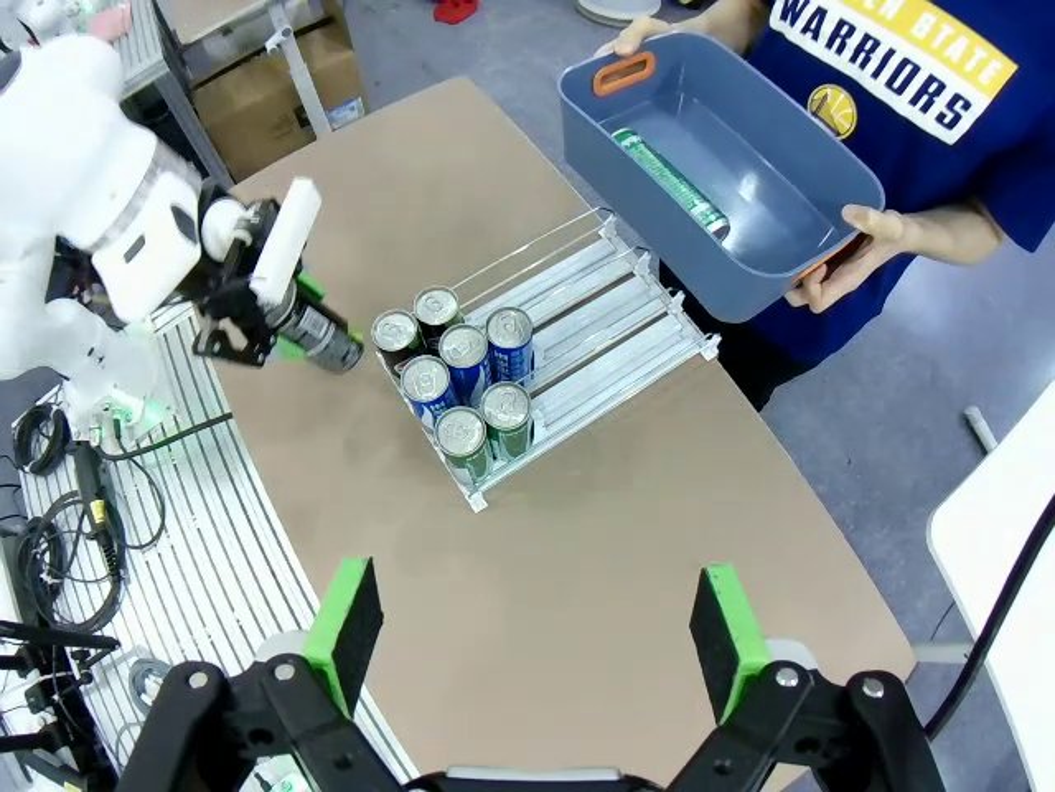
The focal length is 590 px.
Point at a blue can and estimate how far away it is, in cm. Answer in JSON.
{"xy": [426, 378], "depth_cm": 60.6}
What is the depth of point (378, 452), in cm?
72.9
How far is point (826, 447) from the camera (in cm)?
165.9
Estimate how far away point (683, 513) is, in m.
0.69
